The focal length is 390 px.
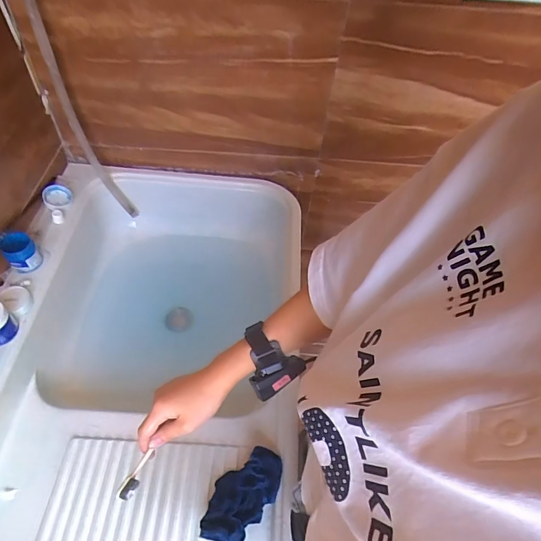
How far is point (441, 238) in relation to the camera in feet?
0.85

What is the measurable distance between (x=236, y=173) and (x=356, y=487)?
2.850ft

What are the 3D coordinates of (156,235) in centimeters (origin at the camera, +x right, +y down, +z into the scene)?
(-30.6, -9.0, 103.8)

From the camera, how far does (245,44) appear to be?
31.98 inches

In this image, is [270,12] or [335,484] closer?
[335,484]

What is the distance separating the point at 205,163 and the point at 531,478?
3.094 ft

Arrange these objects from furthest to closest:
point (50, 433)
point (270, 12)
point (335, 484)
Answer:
1. point (270, 12)
2. point (50, 433)
3. point (335, 484)

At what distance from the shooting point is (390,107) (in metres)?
0.88

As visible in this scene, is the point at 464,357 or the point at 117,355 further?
the point at 117,355

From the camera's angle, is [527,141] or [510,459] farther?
[527,141]

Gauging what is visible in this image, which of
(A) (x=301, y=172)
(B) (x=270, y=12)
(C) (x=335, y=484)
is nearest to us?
(C) (x=335, y=484)

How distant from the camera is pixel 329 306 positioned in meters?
0.41

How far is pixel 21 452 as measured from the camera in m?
0.59

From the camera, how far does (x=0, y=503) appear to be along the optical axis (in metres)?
0.55

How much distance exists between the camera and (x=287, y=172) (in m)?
1.00

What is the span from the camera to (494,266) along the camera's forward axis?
0.724ft

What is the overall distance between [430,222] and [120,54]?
2.547 feet

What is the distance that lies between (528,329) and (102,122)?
95.0 centimetres

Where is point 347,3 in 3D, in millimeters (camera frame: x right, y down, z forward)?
(143, -500, 793)

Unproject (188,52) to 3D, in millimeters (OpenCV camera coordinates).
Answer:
(-168, -439, 827)

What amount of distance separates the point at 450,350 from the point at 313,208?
35.76 inches

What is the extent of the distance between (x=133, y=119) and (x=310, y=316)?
699mm

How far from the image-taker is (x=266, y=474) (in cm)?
52.7
